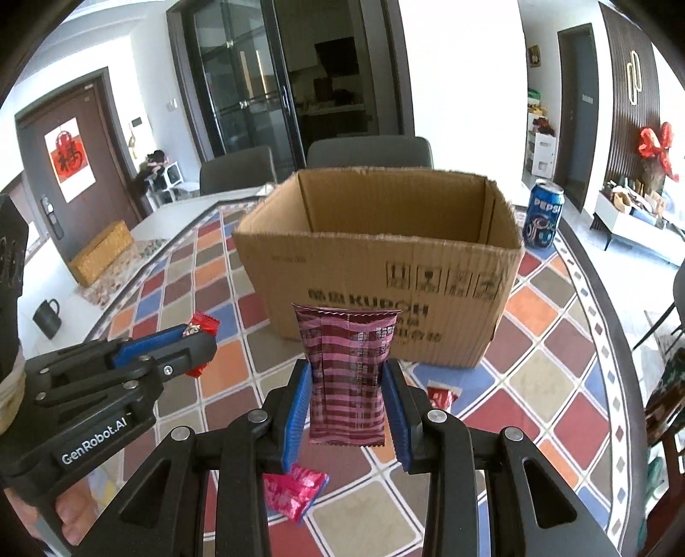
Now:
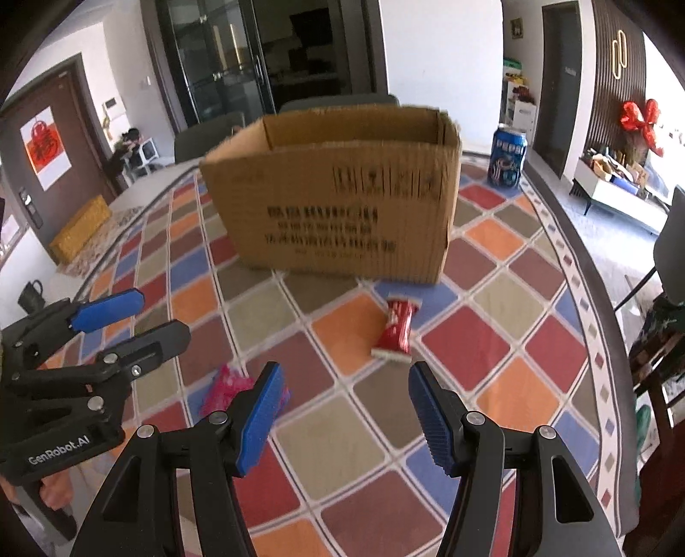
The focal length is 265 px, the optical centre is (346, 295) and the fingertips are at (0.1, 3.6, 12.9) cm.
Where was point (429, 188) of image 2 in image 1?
[485, 289]
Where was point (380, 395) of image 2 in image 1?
[415, 482]
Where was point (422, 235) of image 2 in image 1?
[471, 328]
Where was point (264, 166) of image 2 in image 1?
[308, 249]
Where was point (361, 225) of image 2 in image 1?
[409, 317]
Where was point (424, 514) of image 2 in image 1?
out of view
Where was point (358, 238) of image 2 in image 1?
[404, 328]
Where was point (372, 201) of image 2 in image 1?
[424, 297]
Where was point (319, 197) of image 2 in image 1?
[367, 288]
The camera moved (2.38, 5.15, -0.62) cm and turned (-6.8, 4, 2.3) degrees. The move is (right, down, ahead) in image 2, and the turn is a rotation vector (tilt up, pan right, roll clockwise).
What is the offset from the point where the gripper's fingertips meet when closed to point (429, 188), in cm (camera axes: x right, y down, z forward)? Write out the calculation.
Same point in image 1: (485, 289)
Lens distortion: too large to triangulate
Estimated depth ≈ 17.8 cm
Right of the camera ≈ 6.1 cm
Down from the camera ≈ -7.9 cm
From the fingertips = (right, down, depth) - fingertips = (6.1, -7.9, 17.8) - (0.1, 3.6, 12.9) = (6.0, -11.5, 4.9) cm
Between the fingers? no
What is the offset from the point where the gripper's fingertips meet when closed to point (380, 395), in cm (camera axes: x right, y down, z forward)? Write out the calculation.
Same point in image 1: (415, 482)
Lens distortion: too large to triangulate
Estimated depth ≈ 20.6 cm
Right of the camera ≈ 2.8 cm
Down from the camera ≈ 8.2 cm
From the fingertips = (right, down, depth) - fingertips = (2.8, 8.2, 20.6) - (0.1, 3.6, 12.9) = (2.7, 4.6, 7.7) cm
Between the fingers? no
